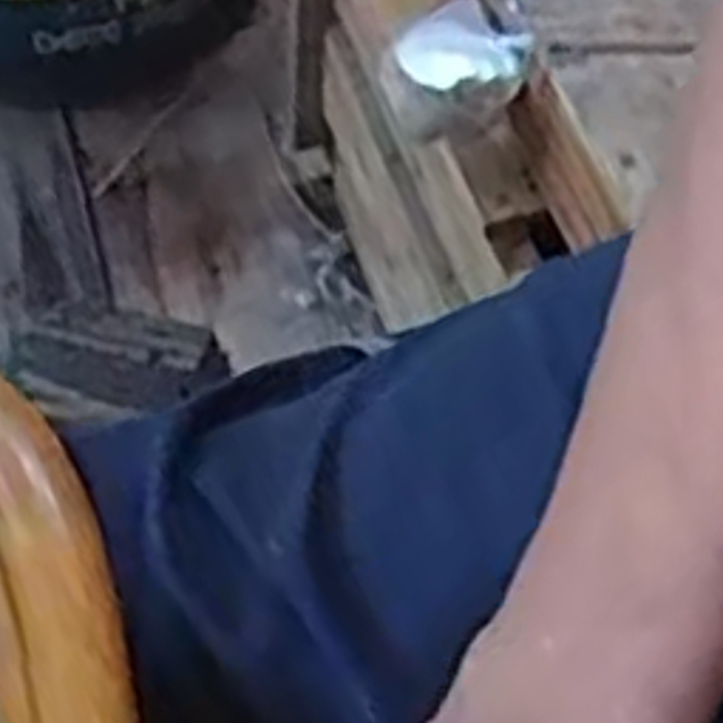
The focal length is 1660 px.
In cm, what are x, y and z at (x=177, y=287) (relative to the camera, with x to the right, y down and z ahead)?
(-10.3, -4.1, 92.5)

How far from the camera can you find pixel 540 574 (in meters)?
0.388

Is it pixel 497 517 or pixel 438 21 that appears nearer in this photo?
pixel 497 517

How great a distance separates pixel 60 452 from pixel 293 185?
1.678ft

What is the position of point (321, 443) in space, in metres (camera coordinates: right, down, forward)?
(-0.012, 0.024, 0.497)

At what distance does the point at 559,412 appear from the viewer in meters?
0.479

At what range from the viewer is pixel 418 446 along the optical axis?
489 mm

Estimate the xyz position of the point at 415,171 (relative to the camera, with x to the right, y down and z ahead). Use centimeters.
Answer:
(2.5, -8.7, 76.3)

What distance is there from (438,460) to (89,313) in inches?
16.82

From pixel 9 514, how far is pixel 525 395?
0.504 ft

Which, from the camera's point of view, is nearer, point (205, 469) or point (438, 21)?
point (205, 469)

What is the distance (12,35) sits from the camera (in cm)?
93.9

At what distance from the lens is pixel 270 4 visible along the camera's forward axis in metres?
1.042

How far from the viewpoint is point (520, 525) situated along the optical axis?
473 mm

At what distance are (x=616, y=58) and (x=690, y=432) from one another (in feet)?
0.995

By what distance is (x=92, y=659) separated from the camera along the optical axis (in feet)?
1.510

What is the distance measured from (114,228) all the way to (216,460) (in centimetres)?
47.2

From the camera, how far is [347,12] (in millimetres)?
822

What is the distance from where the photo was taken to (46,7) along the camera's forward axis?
0.932 meters
